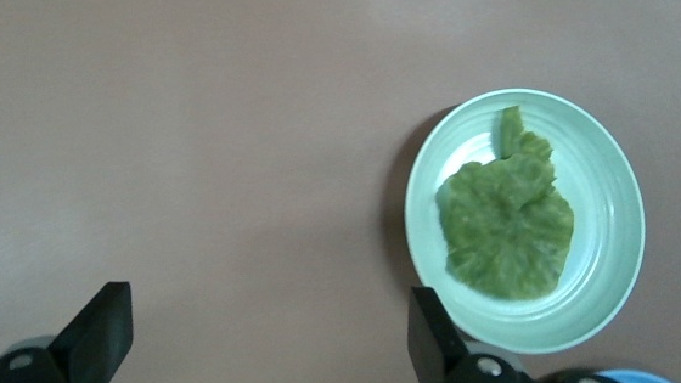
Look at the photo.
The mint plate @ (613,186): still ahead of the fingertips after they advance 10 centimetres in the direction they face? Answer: yes
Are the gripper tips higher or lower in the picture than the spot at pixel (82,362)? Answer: higher
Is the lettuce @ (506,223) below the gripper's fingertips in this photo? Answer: no
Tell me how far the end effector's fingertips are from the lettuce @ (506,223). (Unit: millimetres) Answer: 264 millimetres
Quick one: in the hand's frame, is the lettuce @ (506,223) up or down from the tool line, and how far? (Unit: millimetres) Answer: 27 millimetres down
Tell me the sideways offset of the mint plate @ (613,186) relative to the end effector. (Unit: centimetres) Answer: 26.5 centimetres right
